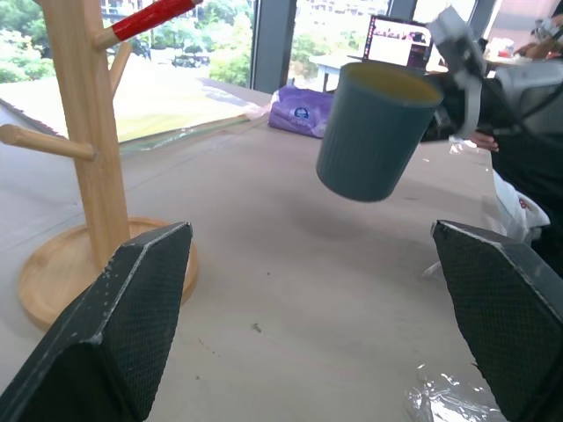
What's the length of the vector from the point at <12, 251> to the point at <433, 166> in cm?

About 53.2 centimetres.

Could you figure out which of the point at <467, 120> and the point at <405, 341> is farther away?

That's the point at <467, 120>.

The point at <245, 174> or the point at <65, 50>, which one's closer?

That would be the point at <65, 50>.

